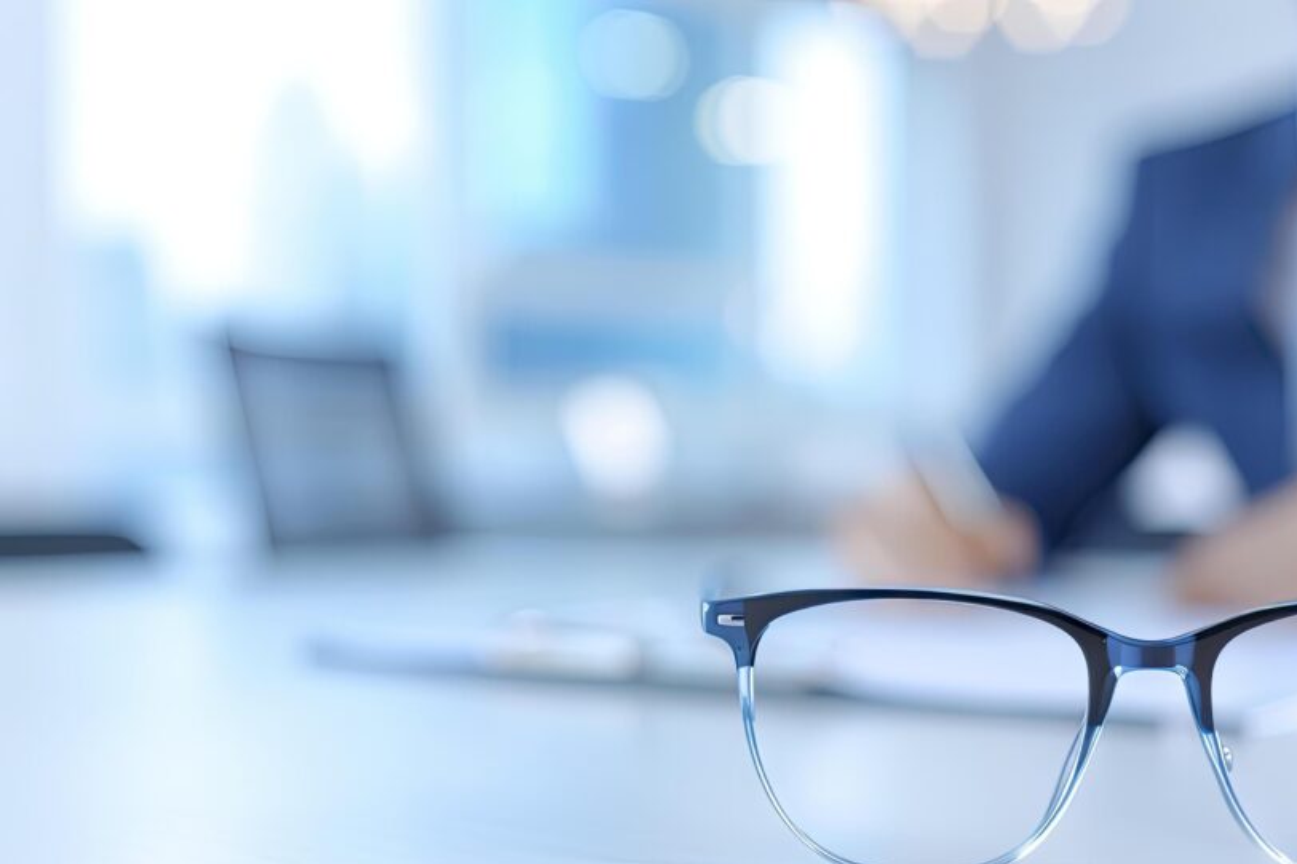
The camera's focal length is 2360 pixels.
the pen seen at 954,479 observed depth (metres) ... 1.9
